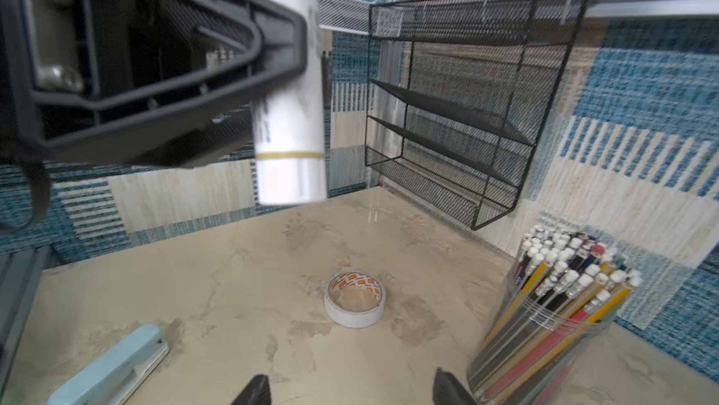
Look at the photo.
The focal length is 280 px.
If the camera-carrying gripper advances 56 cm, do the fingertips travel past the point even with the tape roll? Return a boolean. True
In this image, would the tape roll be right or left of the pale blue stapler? Right
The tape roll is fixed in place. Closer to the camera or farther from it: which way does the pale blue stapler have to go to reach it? Farther
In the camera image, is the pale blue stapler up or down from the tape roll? Down
